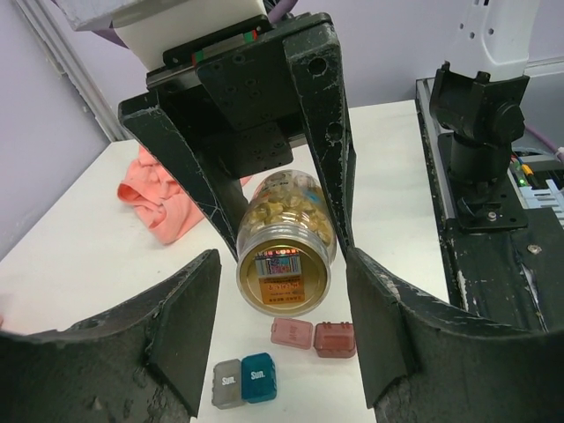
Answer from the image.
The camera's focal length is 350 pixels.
### Tell me: the jar or the red box at [333, 343], which is nearer the camera?
The jar.

### So how far away from us is the grey box at [226, 394] in this picture?
Close to 30.5 centimeters.

### Does the width of the jar exceed 2 centimeters?
Yes.

